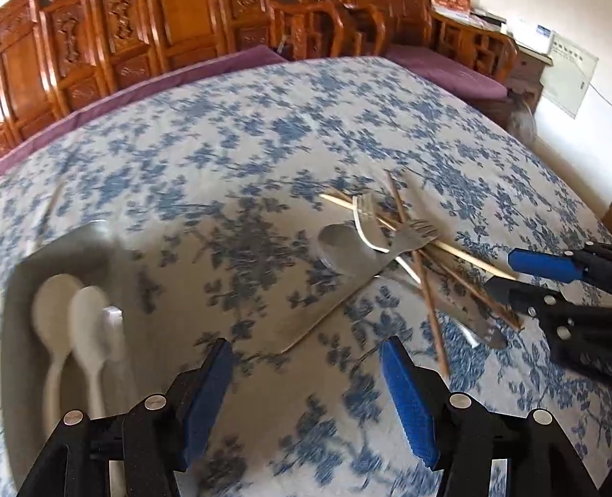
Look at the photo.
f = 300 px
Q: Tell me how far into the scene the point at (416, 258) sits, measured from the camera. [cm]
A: 21.7cm
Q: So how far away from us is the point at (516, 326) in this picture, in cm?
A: 18.9cm
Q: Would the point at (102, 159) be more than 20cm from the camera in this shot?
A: Yep
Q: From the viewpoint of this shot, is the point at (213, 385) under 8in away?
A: Yep
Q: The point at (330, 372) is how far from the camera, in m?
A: 0.178m
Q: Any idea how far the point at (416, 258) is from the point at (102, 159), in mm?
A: 419mm
